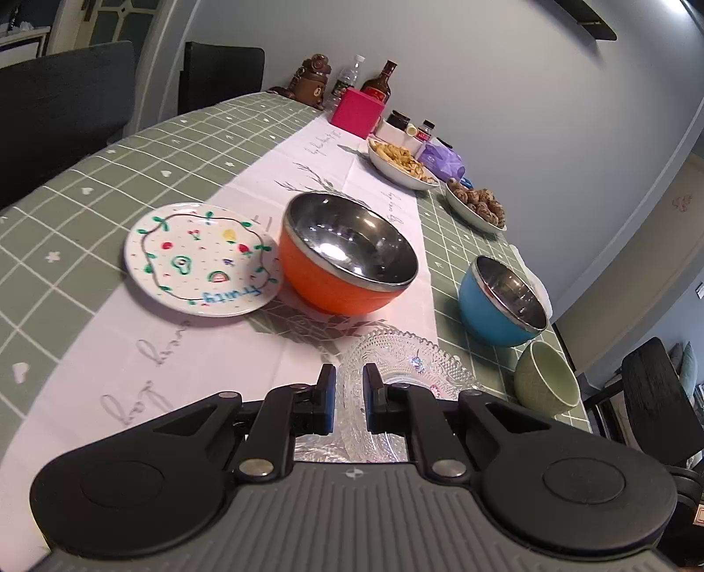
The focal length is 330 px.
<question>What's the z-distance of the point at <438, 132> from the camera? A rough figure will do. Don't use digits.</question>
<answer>One hundred five centimetres</answer>
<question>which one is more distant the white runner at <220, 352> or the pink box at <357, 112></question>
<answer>The pink box</answer>
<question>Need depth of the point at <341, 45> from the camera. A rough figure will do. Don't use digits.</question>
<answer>Eighty-eight centimetres</answer>
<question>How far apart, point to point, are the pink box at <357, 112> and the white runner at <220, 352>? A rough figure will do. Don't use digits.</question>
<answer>Eighty-two centimetres</answer>
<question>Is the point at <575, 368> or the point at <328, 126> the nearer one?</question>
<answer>The point at <328, 126></answer>
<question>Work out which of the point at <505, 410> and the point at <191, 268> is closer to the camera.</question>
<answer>The point at <505, 410></answer>
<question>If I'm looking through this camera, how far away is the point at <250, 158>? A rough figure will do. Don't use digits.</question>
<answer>Forty-six centimetres</answer>
